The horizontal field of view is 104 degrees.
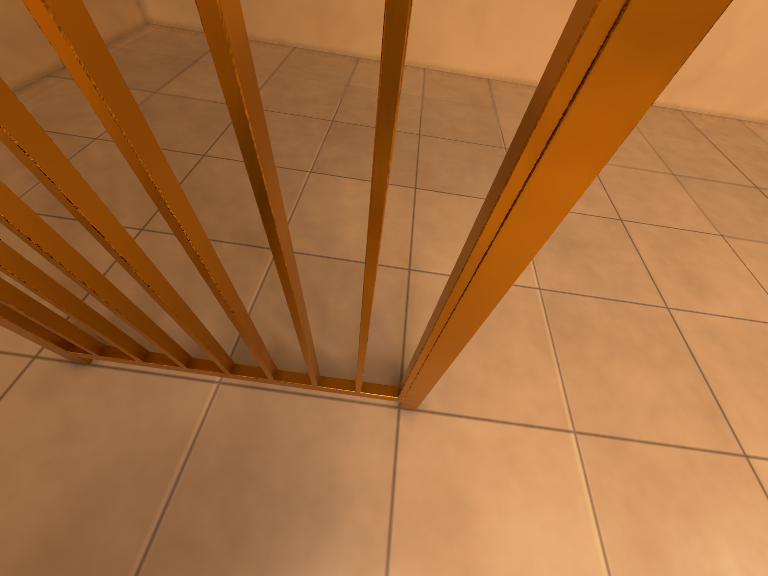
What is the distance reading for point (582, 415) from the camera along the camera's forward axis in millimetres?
871

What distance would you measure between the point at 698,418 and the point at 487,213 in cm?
115.2

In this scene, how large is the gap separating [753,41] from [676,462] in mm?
2905

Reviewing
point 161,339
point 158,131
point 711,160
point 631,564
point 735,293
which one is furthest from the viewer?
point 711,160

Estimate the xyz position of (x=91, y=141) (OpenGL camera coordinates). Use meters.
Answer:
(-1.340, 0.671, -1.369)

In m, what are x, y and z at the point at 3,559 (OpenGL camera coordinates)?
(-0.750, -0.535, -0.589)

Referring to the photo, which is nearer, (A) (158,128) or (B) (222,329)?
(B) (222,329)

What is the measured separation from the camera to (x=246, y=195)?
4.152 ft

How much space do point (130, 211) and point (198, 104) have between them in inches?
34.60

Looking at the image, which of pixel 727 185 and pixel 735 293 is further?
pixel 727 185

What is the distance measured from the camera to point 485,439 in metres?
0.806

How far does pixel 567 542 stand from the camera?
69.6 cm

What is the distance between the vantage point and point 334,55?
225.5cm

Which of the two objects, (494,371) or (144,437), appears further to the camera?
(494,371)

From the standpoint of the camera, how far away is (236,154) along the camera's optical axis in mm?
1423

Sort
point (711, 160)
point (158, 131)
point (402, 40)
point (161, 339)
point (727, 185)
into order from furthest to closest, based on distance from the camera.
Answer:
1. point (711, 160)
2. point (727, 185)
3. point (158, 131)
4. point (161, 339)
5. point (402, 40)

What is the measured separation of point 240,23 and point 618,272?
4.854 ft

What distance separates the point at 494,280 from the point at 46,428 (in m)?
1.071

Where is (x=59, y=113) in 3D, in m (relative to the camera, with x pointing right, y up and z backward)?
(-1.595, 0.858, -1.469)

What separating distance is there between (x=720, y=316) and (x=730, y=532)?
2.532 feet

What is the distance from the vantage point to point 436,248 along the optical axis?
1.200 metres

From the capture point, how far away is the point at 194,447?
2.391 feet

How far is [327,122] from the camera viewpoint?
167.9 cm
